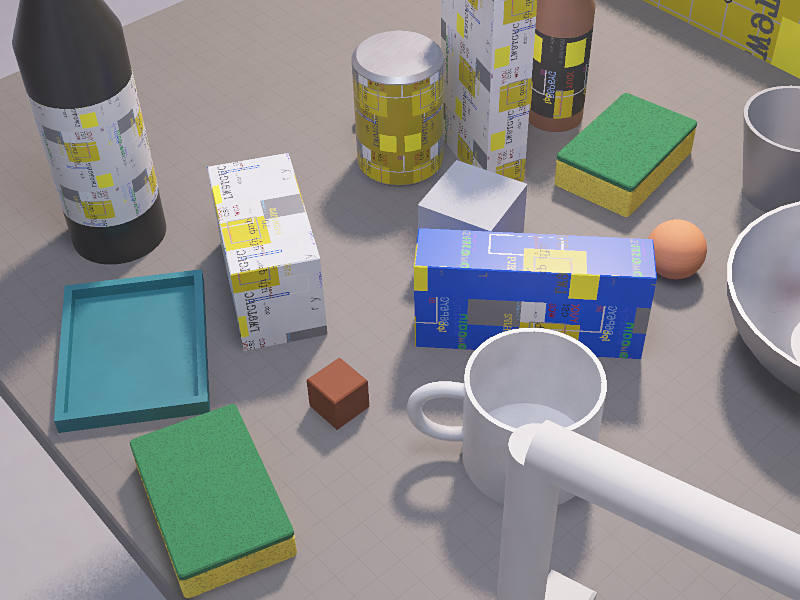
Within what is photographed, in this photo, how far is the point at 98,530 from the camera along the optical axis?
1726mm

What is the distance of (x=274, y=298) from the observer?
0.80 meters

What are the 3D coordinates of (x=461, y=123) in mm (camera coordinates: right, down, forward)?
(52, -148, 950)

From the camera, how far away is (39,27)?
75.8 centimetres

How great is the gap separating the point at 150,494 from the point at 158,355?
0.14m

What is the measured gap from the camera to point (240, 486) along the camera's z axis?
2.340ft

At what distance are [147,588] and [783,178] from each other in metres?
1.14

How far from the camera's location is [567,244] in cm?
78.3

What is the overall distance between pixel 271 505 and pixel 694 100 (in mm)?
574

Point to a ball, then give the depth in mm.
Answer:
(678, 249), 842 mm

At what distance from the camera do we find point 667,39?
1108 mm

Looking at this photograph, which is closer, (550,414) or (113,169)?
(550,414)

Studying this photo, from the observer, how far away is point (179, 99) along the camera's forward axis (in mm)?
1054

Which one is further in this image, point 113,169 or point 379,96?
point 379,96

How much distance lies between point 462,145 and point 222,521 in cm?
41.2

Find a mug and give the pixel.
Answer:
(516, 397)

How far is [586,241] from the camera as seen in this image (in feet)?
2.58

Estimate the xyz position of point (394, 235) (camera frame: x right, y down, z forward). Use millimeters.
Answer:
(-4, -52, 916)

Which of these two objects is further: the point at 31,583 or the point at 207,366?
the point at 31,583
